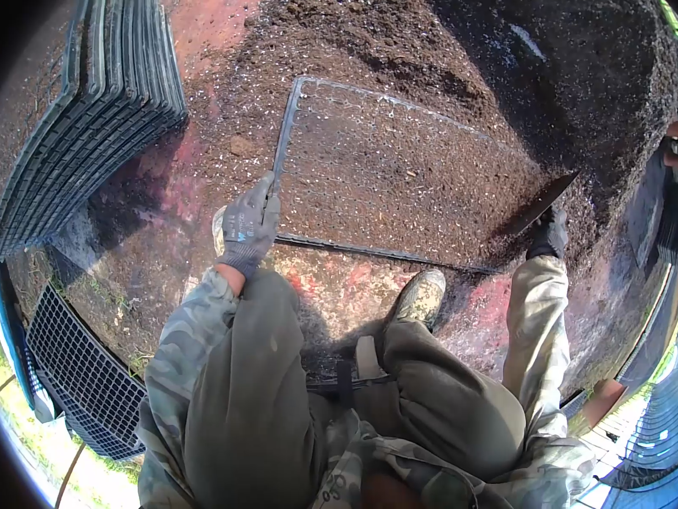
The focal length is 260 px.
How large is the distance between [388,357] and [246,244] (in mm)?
314

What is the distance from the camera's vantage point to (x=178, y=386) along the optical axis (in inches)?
8.38

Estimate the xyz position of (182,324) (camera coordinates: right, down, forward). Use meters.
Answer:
(-0.203, 0.088, 0.283)

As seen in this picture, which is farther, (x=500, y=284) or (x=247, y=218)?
(x=500, y=284)

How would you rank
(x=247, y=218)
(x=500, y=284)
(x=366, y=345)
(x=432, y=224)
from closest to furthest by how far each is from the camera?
1. (x=247, y=218)
2. (x=432, y=224)
3. (x=366, y=345)
4. (x=500, y=284)

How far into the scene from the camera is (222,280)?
33.4 cm

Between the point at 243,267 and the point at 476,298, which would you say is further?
the point at 476,298

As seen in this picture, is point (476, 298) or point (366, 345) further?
point (476, 298)

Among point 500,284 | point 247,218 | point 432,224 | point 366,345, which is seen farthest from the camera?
point 500,284

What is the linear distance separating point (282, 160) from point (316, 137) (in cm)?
6.4

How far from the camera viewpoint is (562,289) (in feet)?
1.024

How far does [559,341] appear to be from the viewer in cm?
24.0

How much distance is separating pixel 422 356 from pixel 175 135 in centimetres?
55.8

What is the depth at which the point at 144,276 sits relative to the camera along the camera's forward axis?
0.465m

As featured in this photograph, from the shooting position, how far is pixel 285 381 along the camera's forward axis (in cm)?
19.6

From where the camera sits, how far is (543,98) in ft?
1.160

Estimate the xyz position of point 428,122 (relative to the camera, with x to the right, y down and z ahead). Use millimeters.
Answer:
(147, -226, 383)

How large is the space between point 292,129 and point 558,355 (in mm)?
497

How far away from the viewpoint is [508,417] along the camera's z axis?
167mm

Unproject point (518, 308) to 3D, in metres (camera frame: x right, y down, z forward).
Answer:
(0.287, 0.088, 0.343)

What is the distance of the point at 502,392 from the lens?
0.638 ft

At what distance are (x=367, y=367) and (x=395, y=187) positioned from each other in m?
0.329

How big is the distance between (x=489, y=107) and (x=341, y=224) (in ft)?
1.176
